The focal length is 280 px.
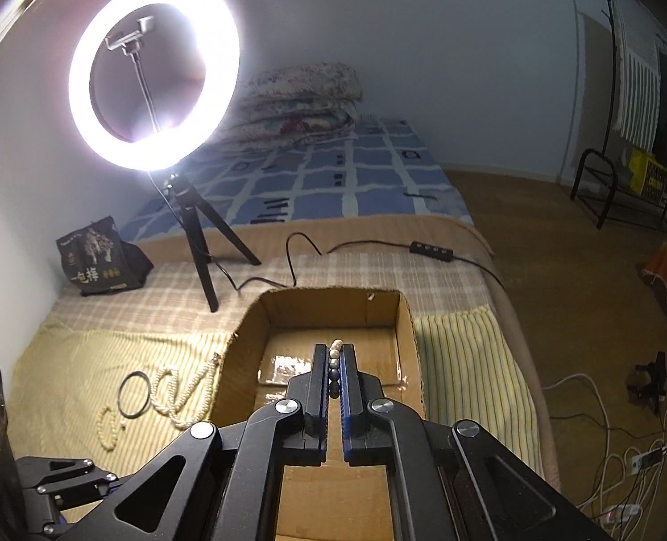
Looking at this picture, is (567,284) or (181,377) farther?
(567,284)

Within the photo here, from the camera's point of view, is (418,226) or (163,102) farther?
(418,226)

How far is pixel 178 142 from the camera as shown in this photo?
265mm

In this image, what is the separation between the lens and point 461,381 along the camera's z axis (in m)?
0.25

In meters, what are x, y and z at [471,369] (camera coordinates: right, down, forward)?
(0.151, 0.107, 0.258)

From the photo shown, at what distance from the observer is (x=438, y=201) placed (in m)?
0.57

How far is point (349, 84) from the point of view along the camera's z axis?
0.82m

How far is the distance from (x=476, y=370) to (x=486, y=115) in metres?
1.57

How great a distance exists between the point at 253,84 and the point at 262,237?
0.72m

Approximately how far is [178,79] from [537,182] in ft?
6.25

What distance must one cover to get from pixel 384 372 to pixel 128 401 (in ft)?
1.10

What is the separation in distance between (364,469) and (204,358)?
232mm

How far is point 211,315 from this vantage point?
1.225ft

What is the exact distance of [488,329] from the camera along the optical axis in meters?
0.29

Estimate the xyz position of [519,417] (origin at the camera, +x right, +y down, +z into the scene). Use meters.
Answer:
(0.192, 0.149, 0.203)

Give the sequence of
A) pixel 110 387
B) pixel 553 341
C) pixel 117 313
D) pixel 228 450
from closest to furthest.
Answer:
pixel 228 450 < pixel 110 387 < pixel 117 313 < pixel 553 341

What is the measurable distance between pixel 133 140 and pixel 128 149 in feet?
0.05

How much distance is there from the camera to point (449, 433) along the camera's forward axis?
0.07 meters

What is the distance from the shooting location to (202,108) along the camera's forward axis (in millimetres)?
239

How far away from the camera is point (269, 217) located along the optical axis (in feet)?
1.92

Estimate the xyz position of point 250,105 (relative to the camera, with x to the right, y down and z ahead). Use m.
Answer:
(-0.314, -0.629, 0.871)

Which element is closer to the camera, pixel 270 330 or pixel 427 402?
pixel 427 402

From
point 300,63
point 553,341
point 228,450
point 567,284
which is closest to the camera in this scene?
point 228,450
